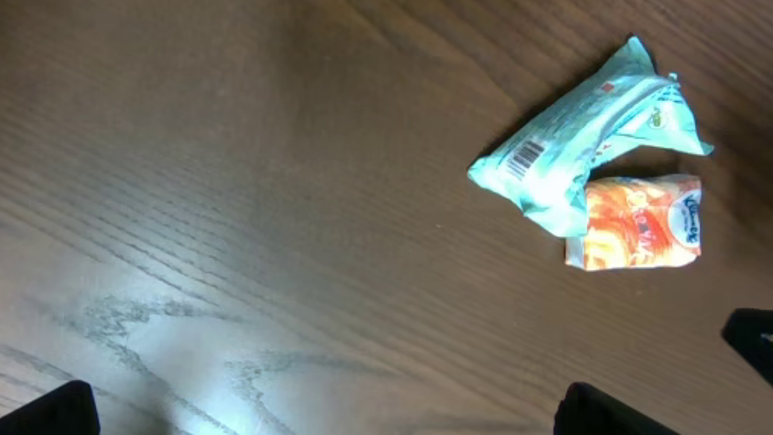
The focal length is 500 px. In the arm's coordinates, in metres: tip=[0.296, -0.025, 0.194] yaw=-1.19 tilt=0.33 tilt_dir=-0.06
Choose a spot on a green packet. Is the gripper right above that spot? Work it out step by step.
Green packet: pixel (624, 112)
Spot straight below the gripper: (273, 238)
Gap right in the image ≈ 0.183 m
Gap up in the image ≈ 0.074 m
Image right, in the arm's axes = (cos(yaw), sin(yaw)) = (cos(-1.19), sin(-1.19)) = (0.372, -0.928)
Image up, in the arm's axes = (-sin(yaw), cos(yaw)) = (0.928, 0.372)
Move = gap right × image right + gap up × image up = 0.183 × (0.372, -0.928) + 0.074 × (0.928, 0.372) = (0.137, -0.142) m
Goal = tip + move = (0.296, -0.025) + (0.137, -0.142) = (0.433, -0.167) m
Length of the move = √(0.137² + (-0.142)²) = 0.197 m
Lined up (within 0.02 m)? 0.197 ≥ 0.02, so no
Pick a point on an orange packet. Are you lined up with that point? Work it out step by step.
Orange packet: pixel (645, 211)
Spot straight below the gripper: (273, 238)
Gap right in the image ≈ 0.217 m
Gap up in the image ≈ 0.020 m
Image right, in the arm's axes = (cos(yaw), sin(yaw)) = (cos(-1.19), sin(-1.19)) = (0.372, -0.928)
Image up, in the arm's axes = (-sin(yaw), cos(yaw)) = (0.928, 0.372)
Move = gap right × image right + gap up × image up = 0.217 × (0.372, -0.928) + 0.020 × (0.928, 0.372) = (0.099, -0.194) m
Goal = tip + move = (0.296, -0.025) + (0.099, -0.194) = (0.395, -0.219) m
Length of the move = √(0.099² + (-0.194)²) = 0.218 m
Lined up (within 0.02 m)? 0.218 ≥ 0.02, so no
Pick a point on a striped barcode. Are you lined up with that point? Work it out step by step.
Striped barcode: pixel (529, 150)
Spot straight below the gripper: (273, 238)
Gap right in the image ≈ 0.142 m
Gap up in the image ≈ 0.054 m
Image right, in the arm's axes = (cos(yaw), sin(yaw)) = (cos(-1.19), sin(-1.19)) = (0.372, -0.928)
Image up, in the arm's axes = (-sin(yaw), cos(yaw)) = (0.928, 0.372)
Move = gap right × image right + gap up × image up = 0.142 × (0.372, -0.928) + 0.054 × (0.928, 0.372) = (0.103, -0.112) m
Goal = tip + move = (0.296, -0.025) + (0.103, -0.112) = (0.399, -0.137) m
Length of the move = √(0.103² + (-0.112)²) = 0.152 m
Lined up (within 0.02 m)? 0.152 ≥ 0.02, so no
